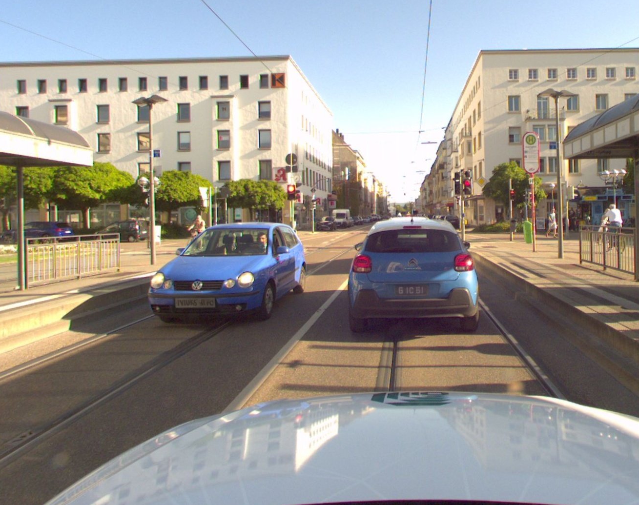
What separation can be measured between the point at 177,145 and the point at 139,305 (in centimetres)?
4527

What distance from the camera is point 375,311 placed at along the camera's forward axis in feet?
19.3

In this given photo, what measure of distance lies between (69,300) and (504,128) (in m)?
45.1

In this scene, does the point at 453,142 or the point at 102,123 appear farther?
the point at 453,142

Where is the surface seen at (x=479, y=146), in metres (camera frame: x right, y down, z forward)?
(17.59, -11.38, 48.76)

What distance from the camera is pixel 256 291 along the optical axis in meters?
7.20

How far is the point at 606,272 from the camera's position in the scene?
8866mm

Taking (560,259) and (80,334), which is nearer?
(80,334)

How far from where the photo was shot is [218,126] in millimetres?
50171

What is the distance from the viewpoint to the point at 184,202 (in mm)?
43927

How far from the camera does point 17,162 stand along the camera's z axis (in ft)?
31.6

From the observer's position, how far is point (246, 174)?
5027 cm

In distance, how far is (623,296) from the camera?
607cm

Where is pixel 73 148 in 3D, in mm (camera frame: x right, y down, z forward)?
(-4143, -1820, 8974)

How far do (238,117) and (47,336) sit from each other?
1794 inches

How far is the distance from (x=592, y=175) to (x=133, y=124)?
47.4 metres

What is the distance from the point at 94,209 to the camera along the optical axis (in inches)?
2130

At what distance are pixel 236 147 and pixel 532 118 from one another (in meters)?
30.2

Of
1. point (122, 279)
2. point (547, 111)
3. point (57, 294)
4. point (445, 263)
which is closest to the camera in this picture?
point (445, 263)

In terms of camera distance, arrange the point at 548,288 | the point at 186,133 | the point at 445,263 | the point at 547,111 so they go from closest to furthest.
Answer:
the point at 445,263 < the point at 548,288 < the point at 547,111 < the point at 186,133

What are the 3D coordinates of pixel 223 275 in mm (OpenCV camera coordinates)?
(-1317, 311, 7317)

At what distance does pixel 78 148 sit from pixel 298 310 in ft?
15.9

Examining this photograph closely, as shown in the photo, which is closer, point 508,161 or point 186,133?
point 508,161
